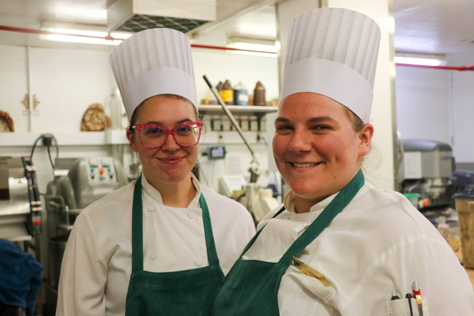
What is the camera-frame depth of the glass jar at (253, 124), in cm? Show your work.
Edge pixels: (253, 115), (253, 131)
Actual size across the line of sight ≈ 21.4 cm
Apparent size = 131 − 115 = 16 px
Focal length ≈ 450 px
Depth = focal length × actual size ÷ apparent size = 450 × 21.4 ÷ 16 = 601.9 cm
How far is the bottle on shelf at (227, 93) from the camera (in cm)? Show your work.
Edge pixels: (223, 82), (232, 104)
Actual size across the line of sight ≈ 28.7 cm
Apparent size = √((232 − 223)² + (104 − 82)²) = 24 px
Depth = focal length × actual size ÷ apparent size = 450 × 28.7 ÷ 24 = 538.1 cm
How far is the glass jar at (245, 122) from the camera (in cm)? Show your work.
Edge pixels: (245, 116), (245, 131)
Actual size across the line of sight ≈ 20.8 cm
Apparent size = 131 − 116 = 15 px
Depth = focal length × actual size ÷ apparent size = 450 × 20.8 ÷ 15 = 624.0 cm
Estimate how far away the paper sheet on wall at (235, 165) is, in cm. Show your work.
Edge pixels: (233, 152), (233, 175)
Actual size across the line of sight ≈ 30.8 cm
Apparent size = 175 − 152 = 23 px
Depth = focal length × actual size ÷ apparent size = 450 × 30.8 ÷ 23 = 602.6 cm
